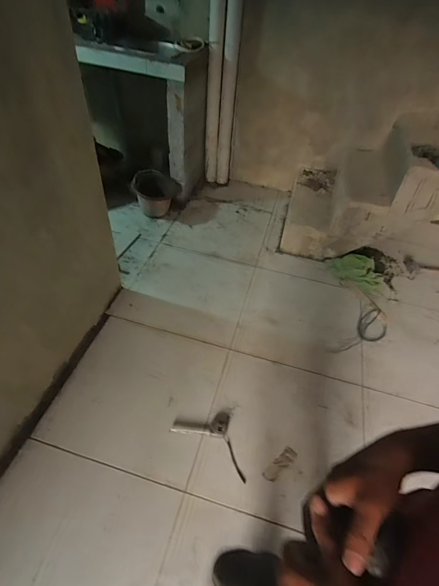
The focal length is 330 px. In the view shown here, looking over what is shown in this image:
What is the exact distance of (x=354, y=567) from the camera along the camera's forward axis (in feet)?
1.001

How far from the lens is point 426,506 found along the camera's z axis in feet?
1.193

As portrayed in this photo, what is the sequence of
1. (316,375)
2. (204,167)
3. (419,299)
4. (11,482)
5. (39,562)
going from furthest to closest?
(204,167)
(419,299)
(316,375)
(11,482)
(39,562)

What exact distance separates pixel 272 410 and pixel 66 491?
0.837 m

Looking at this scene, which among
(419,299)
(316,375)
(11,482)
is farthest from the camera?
(419,299)

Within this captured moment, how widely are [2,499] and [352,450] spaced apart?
1.305 metres

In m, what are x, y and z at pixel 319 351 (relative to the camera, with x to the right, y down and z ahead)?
(0.506, 0.295, 1.650)

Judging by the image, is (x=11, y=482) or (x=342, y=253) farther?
(x=342, y=253)

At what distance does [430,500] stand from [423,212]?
1.734m

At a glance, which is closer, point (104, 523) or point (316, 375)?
point (104, 523)

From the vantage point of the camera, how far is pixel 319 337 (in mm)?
1709

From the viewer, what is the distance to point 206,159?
8.899 feet

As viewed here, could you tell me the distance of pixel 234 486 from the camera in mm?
1196

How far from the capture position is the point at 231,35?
2.226m

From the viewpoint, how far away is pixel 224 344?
1622 mm

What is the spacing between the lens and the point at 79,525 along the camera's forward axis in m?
1.102

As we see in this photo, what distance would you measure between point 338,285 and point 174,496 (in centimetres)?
142.1

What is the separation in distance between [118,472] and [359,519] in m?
1.100

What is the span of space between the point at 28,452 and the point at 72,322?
0.508 m

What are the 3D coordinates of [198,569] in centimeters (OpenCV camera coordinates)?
(-6.7, 86.6, 102.8)

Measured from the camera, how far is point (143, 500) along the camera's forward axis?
1.145m

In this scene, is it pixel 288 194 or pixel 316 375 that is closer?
pixel 316 375

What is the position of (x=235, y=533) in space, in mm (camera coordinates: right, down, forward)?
(55, 807, 1102)
